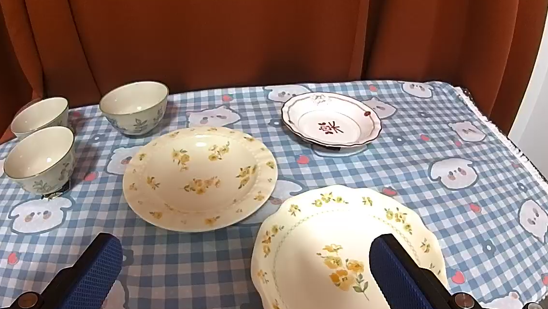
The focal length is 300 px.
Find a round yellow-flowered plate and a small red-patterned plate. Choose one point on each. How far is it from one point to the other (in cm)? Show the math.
Round yellow-flowered plate: at (198, 177), depth ≈ 41.9 cm
Small red-patterned plate: at (331, 124), depth ≈ 52.7 cm
Difference in the image plane ≈ 23.9 cm
Depth difference = 52.7 - 41.9 = 10.8 cm
Total distance = sqrt(difference in the image plane^2 + depth difference^2) = sqrt(23.9^2 + 10.8^2) = 26.2 cm
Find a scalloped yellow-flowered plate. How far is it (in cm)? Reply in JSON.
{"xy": [344, 267], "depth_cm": 30.0}
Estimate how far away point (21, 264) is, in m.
0.290
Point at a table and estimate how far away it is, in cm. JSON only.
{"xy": [464, 207], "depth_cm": 36.1}
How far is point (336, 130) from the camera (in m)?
0.512
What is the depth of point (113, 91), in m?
0.510
